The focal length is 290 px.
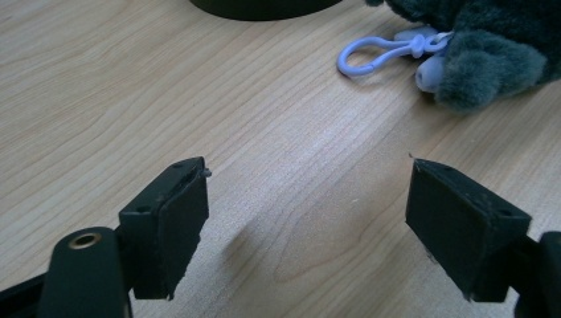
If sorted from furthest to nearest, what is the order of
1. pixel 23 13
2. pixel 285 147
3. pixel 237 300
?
pixel 23 13 > pixel 285 147 > pixel 237 300

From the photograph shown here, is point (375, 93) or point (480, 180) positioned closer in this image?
point (480, 180)

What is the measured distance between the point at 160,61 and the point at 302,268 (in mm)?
147

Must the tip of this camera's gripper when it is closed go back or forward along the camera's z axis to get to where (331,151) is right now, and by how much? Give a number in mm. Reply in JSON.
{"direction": "forward", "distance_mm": 18}

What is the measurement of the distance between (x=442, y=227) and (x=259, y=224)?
0.067 meters

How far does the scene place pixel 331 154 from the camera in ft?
0.430

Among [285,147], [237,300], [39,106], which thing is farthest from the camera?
[39,106]

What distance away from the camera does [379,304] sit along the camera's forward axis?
99 mm

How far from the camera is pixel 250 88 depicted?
15.7 centimetres

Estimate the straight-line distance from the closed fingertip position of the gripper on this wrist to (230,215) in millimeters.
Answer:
35

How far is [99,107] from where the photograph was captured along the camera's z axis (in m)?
0.161

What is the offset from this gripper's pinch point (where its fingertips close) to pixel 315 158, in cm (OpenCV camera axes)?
(0.6, -0.8, 1.7)

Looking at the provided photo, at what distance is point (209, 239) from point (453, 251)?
8.6 cm

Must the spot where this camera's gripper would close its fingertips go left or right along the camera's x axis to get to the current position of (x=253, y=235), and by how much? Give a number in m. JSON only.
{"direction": "left", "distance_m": 0.021}

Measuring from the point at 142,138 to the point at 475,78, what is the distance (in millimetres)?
147

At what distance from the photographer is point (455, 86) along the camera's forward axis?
3.94 inches

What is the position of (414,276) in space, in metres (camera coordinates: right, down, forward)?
(0.048, 0.042, 0.103)

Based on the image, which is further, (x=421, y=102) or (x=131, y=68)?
(x=131, y=68)

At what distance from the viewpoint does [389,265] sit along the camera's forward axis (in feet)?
0.345

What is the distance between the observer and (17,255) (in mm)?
121

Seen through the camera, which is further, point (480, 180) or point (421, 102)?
point (421, 102)

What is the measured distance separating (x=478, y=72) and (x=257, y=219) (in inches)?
3.86

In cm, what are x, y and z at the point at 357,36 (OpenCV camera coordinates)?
(4.6, -7.3, 17.0)

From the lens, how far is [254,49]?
6.80 inches

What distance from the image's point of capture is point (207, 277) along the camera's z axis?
109 millimetres

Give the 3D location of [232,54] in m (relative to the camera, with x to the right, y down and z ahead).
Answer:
(-0.029, -0.063, 0.172)
